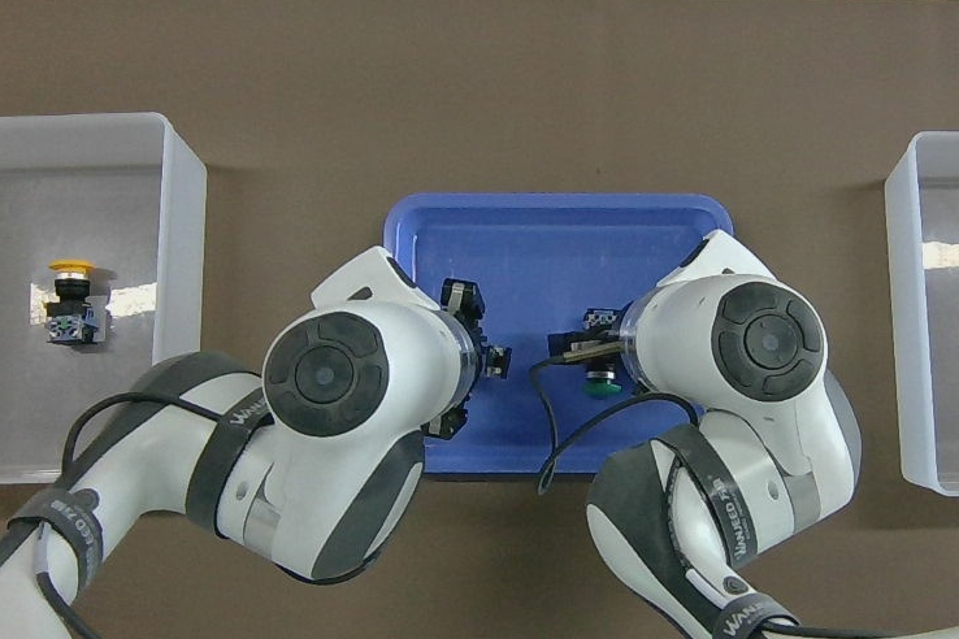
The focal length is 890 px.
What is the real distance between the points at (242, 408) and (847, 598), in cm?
58.8
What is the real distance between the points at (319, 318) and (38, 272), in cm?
54.5
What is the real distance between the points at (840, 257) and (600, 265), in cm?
24.0
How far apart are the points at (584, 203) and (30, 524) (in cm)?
54.7
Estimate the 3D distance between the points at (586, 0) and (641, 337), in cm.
46.3
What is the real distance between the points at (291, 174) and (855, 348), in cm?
59.2
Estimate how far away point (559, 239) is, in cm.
89.0
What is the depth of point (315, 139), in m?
0.899
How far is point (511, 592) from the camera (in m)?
0.850
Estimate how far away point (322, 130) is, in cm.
90.1
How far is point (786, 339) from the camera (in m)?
0.523
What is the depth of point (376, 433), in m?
0.509
